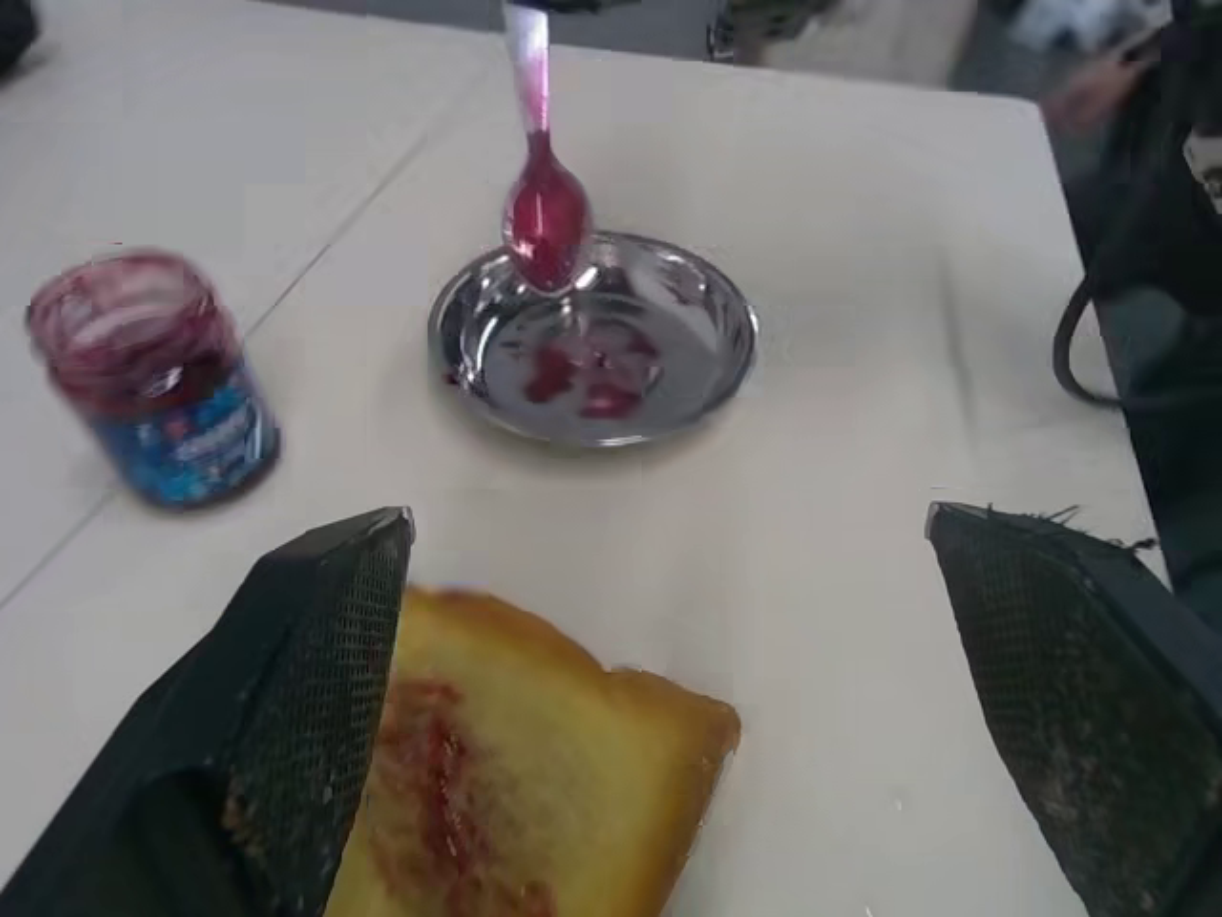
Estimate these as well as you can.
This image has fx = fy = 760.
Length of the jam jar at <153, 377> (longest side)? 8.8 cm
